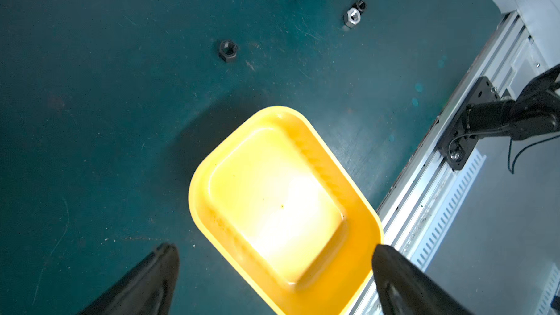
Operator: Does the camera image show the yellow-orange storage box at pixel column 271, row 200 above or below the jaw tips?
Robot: above
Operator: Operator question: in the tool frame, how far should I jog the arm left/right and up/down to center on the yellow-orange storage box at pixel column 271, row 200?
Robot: 0.7 cm to the left, 11.7 cm down
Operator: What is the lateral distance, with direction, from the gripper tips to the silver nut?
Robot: 12.7 cm to the right
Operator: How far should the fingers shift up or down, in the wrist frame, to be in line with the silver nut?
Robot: 10.1 cm up
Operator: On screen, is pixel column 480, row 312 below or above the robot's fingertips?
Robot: below
